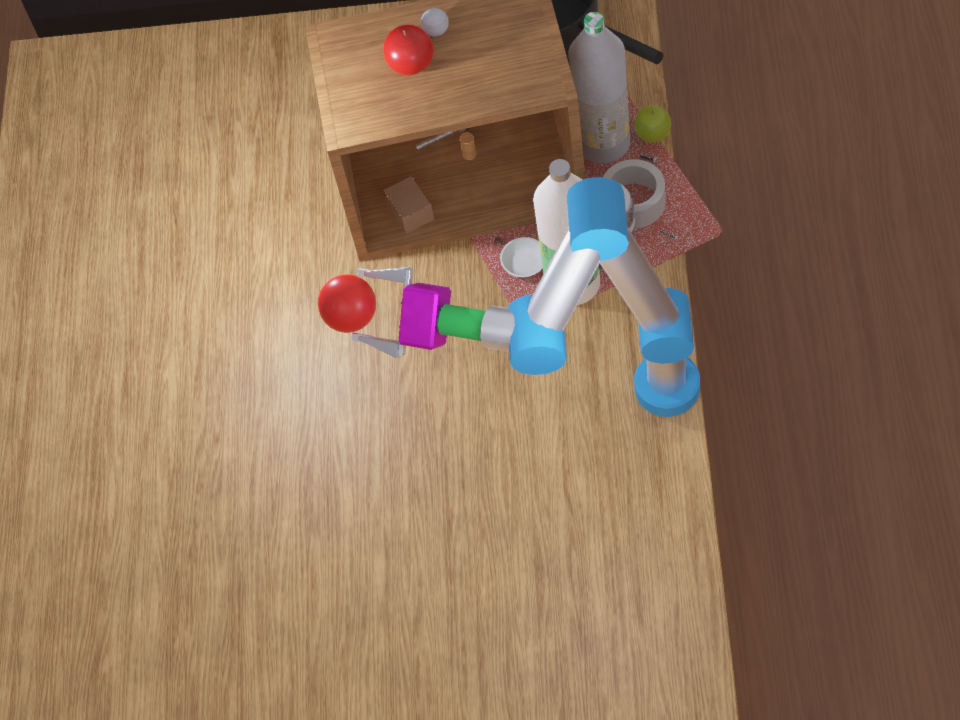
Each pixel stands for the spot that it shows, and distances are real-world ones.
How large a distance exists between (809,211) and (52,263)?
60.85 inches

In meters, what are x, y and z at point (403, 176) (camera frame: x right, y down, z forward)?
(-0.127, -0.304, 3.115)

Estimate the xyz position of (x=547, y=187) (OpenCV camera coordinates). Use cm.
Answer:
(9.9, -25.3, 275.8)

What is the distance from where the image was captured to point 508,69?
284.3 centimetres

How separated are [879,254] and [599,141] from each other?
0.924 metres

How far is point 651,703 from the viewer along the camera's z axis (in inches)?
103.80

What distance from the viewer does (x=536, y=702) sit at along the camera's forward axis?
265.5 cm

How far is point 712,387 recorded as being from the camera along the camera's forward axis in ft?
11.912

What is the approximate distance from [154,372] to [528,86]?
75.2cm

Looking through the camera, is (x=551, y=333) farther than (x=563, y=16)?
No

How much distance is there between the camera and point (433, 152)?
10.279 ft

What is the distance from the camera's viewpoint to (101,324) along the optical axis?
3052 millimetres

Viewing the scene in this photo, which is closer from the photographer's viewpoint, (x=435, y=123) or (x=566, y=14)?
(x=435, y=123)

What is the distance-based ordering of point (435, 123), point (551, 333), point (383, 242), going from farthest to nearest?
1. point (383, 242)
2. point (435, 123)
3. point (551, 333)

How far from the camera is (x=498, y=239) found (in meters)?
3.049

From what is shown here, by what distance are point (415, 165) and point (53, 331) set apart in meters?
0.652

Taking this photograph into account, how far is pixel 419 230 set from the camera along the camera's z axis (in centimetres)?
305.7
